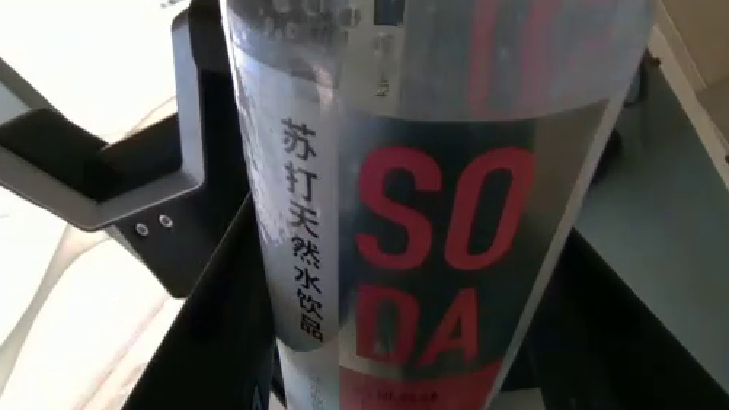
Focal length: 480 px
* **farther object (the spot at (683,220) | the spot at (722,92)):** the spot at (683,220)
* **depth reading for the spot at (722,407):** 6.6cm
* **the spot at (718,252) z-depth:** 151.5cm
* **the spot at (707,70) z-depth:** 86.9cm
* **more distant: the spot at (707,224) or the spot at (687,12):** the spot at (707,224)
* **the spot at (718,252) / the spot at (707,70) distance:** 90.2cm
* **straight-line distance the spot at (683,220) to the spot at (687,12):** 109.6cm
